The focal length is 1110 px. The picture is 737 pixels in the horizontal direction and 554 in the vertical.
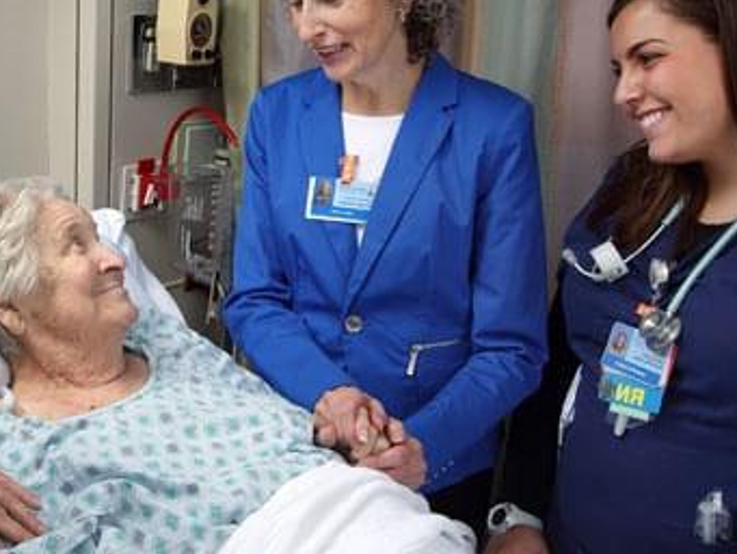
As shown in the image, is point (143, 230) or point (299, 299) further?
point (143, 230)

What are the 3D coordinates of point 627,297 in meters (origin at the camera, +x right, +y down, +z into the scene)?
(0.38, 0.03, 1.67)

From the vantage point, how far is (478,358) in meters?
1.91

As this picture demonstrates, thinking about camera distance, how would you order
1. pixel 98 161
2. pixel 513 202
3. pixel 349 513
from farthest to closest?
pixel 98 161, pixel 513 202, pixel 349 513

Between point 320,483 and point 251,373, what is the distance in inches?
18.4

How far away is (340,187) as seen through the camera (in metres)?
1.98

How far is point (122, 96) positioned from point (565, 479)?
1.40 meters

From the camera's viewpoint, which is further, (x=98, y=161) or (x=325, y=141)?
(x=98, y=161)

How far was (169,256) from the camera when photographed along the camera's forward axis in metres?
2.77

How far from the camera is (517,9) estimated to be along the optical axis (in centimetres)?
235

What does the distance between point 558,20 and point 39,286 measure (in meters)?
1.21

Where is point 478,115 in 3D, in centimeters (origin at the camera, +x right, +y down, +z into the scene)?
(19, -28, 195)

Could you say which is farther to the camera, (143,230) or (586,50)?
(143,230)

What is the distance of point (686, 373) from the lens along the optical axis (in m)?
1.57

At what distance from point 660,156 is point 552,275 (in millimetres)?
782

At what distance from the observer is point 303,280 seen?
202cm

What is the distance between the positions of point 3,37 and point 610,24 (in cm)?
134

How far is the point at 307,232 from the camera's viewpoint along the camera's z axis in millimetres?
1982

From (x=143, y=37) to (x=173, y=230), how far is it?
1.60 feet

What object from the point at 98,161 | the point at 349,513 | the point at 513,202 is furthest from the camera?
the point at 98,161

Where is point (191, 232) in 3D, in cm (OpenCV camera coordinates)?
(-45, -11, 277)

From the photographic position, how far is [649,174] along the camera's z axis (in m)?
1.76

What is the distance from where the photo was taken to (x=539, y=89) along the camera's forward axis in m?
2.36
